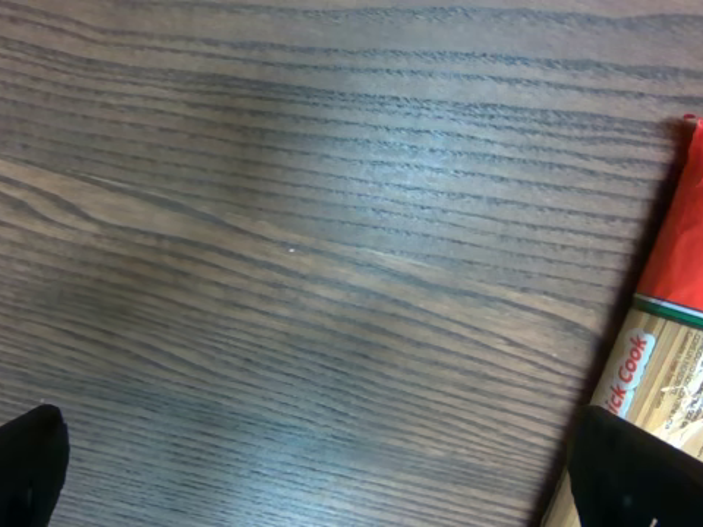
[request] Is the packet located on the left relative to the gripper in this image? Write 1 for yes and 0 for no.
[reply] 0
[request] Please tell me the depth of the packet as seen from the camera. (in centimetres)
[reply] Approximately 15.6 cm.
